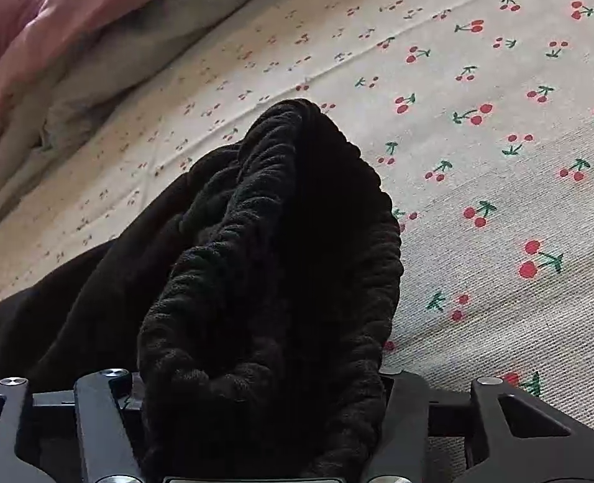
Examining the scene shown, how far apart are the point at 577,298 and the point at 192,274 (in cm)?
10.9

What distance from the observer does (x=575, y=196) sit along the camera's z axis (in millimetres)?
136

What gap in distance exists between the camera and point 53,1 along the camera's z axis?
0.482 meters

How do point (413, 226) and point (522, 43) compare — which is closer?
point (413, 226)

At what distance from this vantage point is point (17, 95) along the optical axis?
1.721 feet

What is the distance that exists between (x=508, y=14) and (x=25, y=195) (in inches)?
25.05

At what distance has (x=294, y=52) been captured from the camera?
32.6cm

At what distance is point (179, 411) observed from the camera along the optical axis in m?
0.071

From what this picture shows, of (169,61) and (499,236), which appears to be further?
(169,61)

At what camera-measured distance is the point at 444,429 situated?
0.087 m

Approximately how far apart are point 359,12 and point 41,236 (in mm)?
371

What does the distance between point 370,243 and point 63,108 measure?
566 mm

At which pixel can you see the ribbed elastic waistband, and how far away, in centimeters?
[274, 259], 9.5 centimeters

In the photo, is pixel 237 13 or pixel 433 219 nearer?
pixel 433 219

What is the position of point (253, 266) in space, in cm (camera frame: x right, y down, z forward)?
(-0.9, 0.5, 9.0)

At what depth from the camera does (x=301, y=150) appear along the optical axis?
106 mm

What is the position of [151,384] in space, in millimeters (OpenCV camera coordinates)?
(-23, 24, 71)

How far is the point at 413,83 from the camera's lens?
0.728ft

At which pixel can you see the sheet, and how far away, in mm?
(566,91), 163 mm
